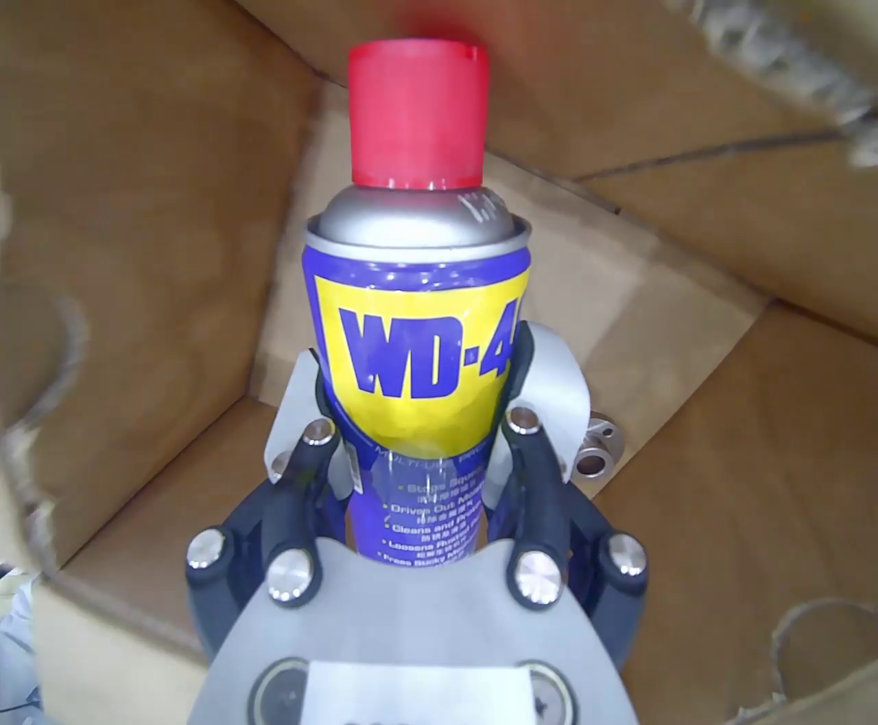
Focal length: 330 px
Seen from the camera, the spray can at (416, 263) lies at a depth of sixty-nine millimetres.
The estimated width of the red cap at (419, 97) is thirty-one millimetres.
The red cap at (419, 97) is at a depth of sixty-five millimetres.
